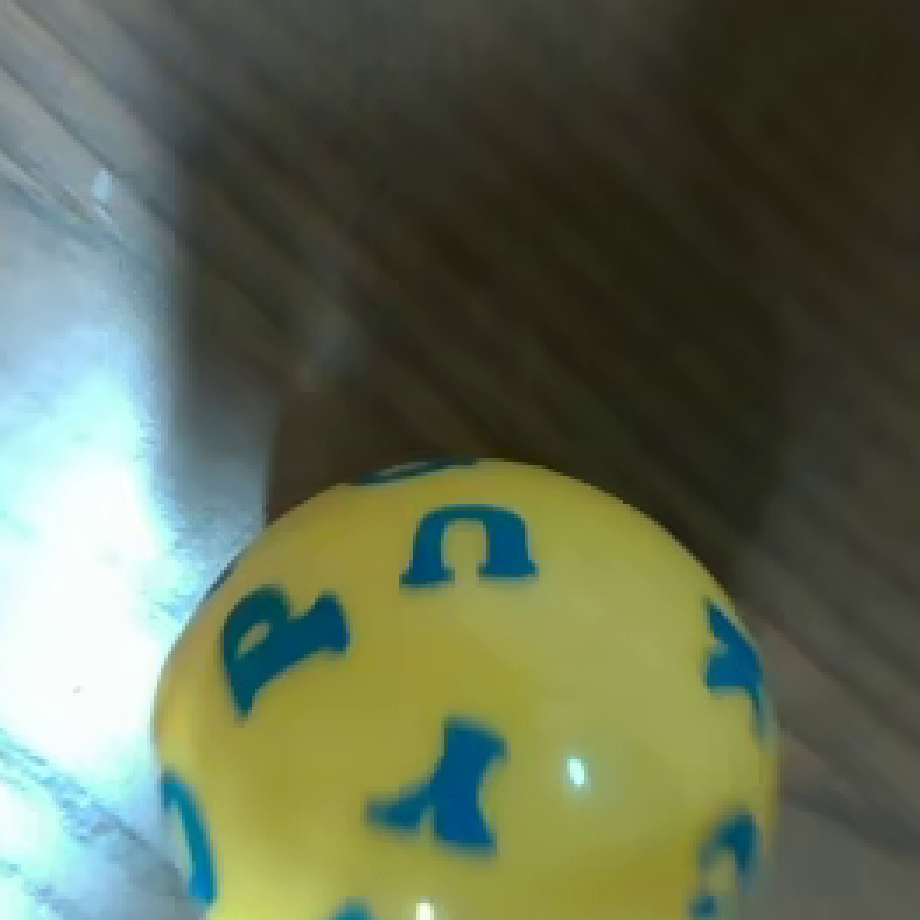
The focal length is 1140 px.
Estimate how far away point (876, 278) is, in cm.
14.6
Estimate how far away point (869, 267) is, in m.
0.145
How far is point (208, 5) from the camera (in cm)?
13.6
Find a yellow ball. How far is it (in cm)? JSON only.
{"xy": [463, 774], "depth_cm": 9.6}
